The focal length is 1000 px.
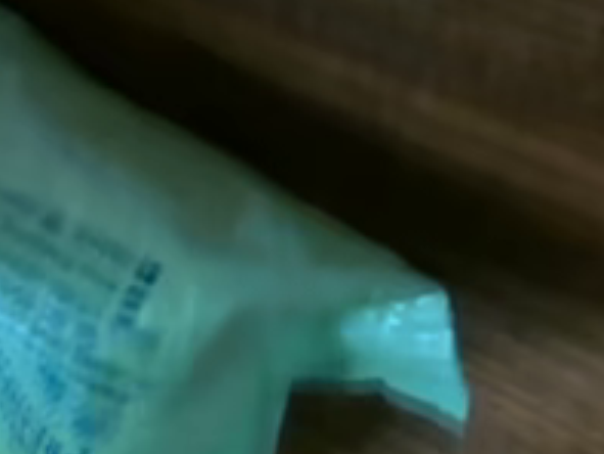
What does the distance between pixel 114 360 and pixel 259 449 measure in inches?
0.81

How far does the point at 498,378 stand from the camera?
3.97 inches

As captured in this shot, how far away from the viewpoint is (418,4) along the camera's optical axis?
0.09 m

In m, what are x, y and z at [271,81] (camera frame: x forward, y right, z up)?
(0.097, -0.003, 0.014)

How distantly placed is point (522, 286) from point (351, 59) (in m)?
0.03

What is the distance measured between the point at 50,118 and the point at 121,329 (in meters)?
0.02

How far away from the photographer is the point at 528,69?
0.09 meters

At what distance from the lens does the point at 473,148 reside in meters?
0.09

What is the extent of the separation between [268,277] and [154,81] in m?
0.03

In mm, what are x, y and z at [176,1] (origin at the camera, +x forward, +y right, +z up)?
(98, -12, 22)

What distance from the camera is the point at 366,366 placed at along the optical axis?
0.278 feet

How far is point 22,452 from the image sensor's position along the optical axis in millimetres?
85

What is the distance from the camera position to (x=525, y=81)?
0.288 ft

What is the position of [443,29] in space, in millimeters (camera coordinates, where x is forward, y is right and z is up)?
(89, 11, 16)

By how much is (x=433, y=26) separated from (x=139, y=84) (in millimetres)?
31

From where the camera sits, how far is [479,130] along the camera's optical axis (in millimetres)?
91

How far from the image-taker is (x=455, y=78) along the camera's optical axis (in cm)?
9.0

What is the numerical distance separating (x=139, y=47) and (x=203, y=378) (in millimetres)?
39
